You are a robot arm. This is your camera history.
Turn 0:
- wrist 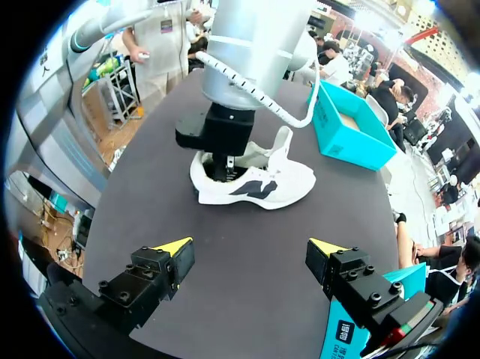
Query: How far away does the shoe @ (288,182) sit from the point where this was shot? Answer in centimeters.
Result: 33.4 cm.
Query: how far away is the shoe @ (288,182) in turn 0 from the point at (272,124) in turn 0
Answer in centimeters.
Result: 27.8 cm.
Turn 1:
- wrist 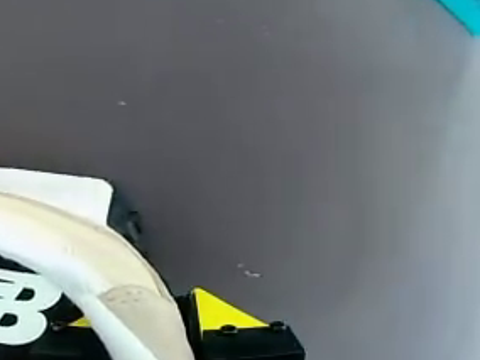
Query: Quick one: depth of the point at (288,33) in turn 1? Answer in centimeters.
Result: 22.8 cm.
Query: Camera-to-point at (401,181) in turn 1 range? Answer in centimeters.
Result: 29.9 cm.
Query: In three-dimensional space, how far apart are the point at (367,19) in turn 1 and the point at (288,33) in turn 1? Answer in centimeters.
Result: 10.7 cm.
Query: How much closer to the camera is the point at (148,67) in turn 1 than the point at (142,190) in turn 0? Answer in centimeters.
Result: 16.0 cm.
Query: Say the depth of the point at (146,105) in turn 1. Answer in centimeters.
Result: 17.4 cm.
